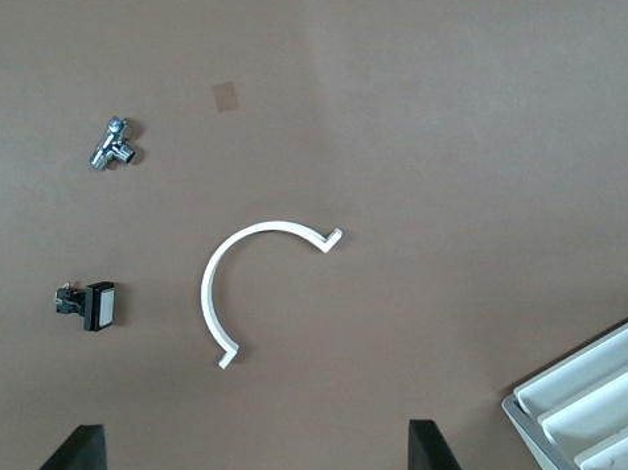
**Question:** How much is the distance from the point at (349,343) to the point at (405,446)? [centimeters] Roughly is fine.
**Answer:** About 14 centimeters.

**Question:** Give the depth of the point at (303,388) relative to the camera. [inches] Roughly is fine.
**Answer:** That's 23 inches.

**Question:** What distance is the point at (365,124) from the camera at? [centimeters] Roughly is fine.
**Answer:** I'd say 56 centimeters.

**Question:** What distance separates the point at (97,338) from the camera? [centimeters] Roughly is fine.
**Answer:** Depth: 57 centimeters.

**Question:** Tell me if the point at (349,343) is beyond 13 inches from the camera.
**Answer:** Yes

